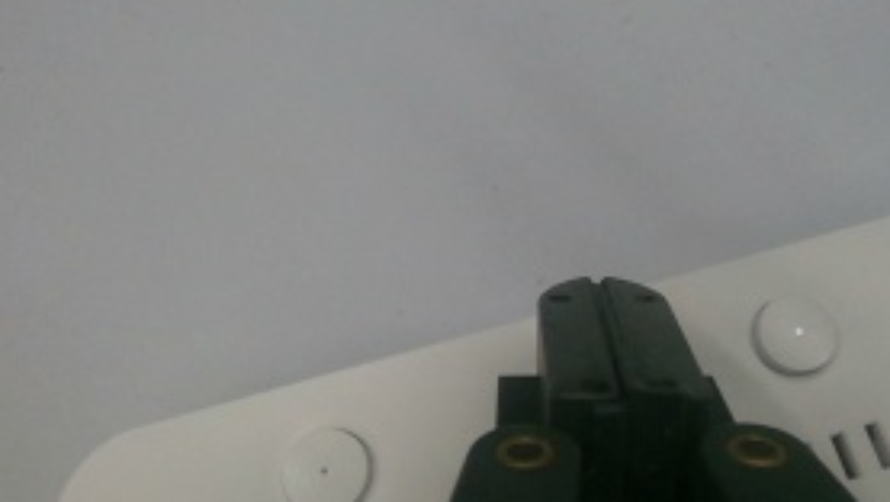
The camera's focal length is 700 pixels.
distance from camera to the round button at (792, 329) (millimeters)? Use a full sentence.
The round button at (792, 329) sits 123 mm from the camera.
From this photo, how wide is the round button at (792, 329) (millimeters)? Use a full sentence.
The width of the round button at (792, 329) is 14 mm.
